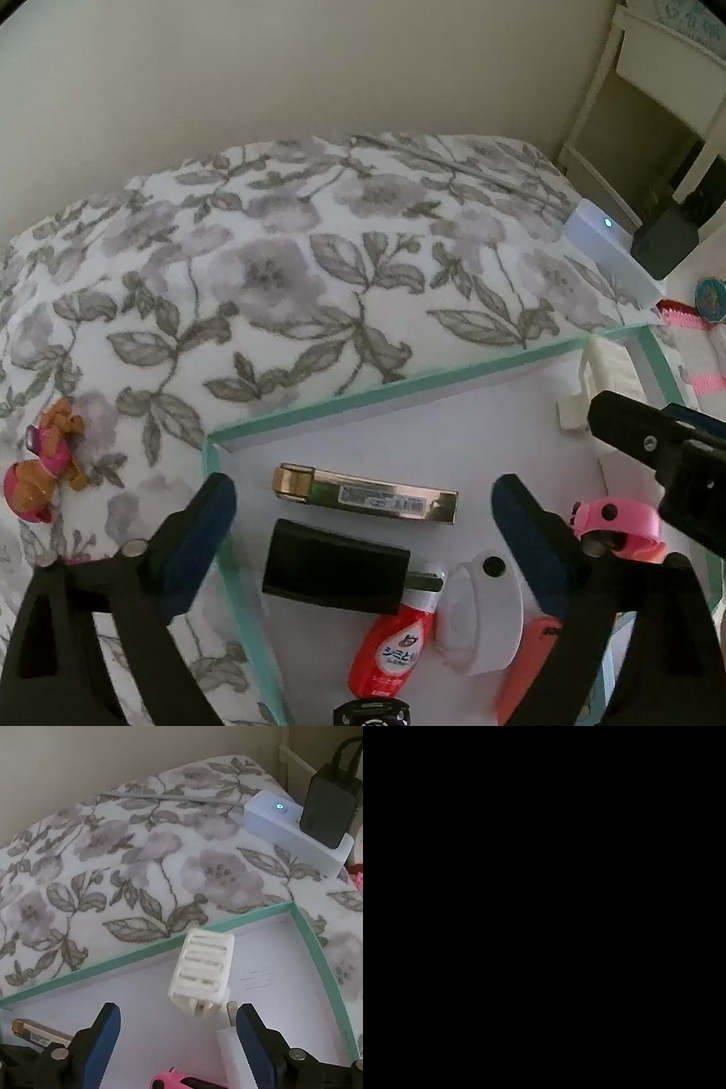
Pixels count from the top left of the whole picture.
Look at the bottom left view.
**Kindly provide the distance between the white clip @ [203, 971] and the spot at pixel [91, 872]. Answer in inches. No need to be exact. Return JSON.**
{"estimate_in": 7}

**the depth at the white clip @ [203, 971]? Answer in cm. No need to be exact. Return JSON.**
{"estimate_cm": 13}

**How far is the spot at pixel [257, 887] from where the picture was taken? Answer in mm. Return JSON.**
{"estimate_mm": 211}

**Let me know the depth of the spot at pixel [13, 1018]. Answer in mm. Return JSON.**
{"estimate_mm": 181}

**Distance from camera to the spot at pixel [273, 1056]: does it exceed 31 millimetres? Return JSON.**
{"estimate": true}

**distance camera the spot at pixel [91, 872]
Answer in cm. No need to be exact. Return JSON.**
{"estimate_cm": 24}

